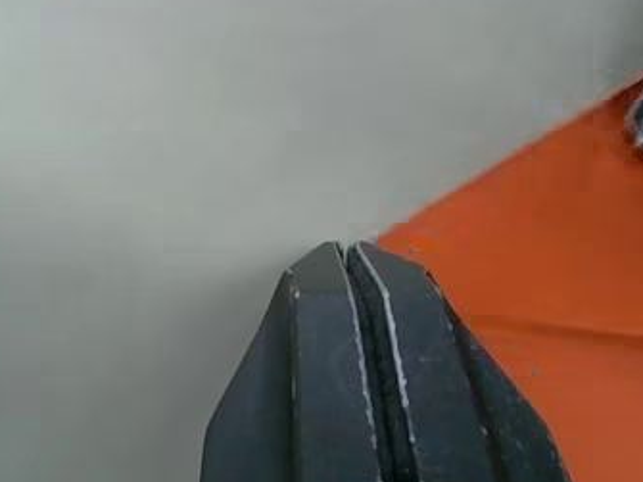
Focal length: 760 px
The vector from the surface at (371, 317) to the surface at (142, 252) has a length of 4.1 centimeters.
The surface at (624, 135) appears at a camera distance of 12.5 centimeters.
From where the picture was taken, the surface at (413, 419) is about 6.3 centimeters away.
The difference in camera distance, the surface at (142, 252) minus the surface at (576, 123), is -2.6 centimeters.
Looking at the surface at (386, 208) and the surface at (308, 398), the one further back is the surface at (386, 208).
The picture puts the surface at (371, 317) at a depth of 7.2 centimeters.
